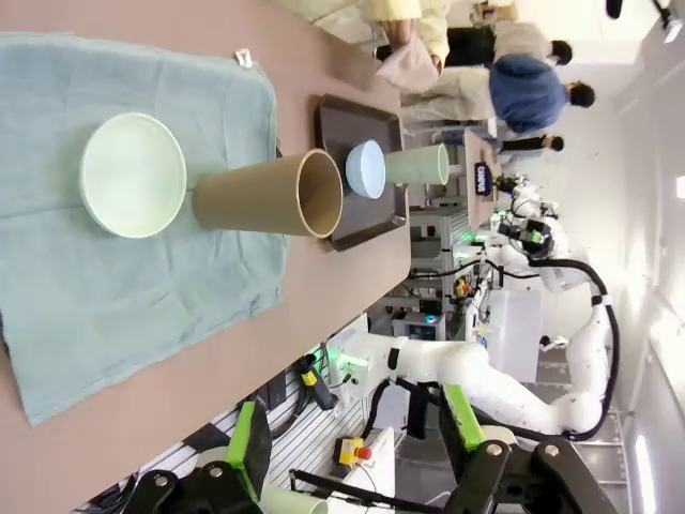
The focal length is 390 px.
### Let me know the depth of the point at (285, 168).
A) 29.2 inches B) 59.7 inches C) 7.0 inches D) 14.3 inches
D)

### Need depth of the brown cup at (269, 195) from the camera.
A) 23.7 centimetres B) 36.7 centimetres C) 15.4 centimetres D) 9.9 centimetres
B)

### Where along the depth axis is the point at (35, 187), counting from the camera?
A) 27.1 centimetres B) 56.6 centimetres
A)

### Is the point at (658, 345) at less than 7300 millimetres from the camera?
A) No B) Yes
B)

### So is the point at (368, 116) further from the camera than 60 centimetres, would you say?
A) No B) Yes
B)

